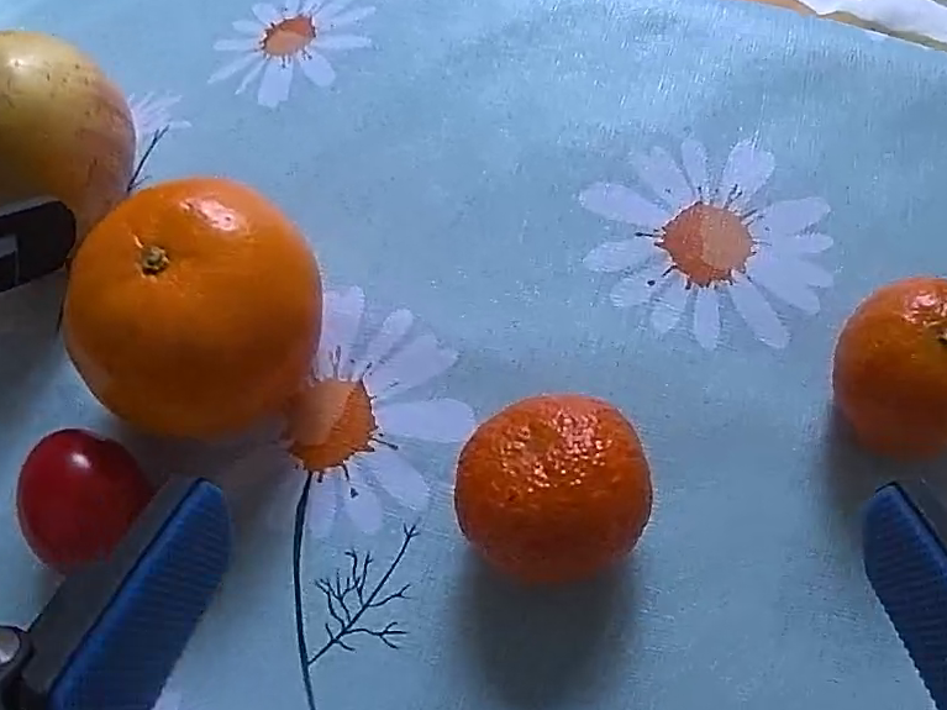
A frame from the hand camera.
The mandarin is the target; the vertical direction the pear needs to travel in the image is down.
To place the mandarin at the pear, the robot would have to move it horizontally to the left in the image.
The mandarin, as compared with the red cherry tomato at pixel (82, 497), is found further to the right in the image.
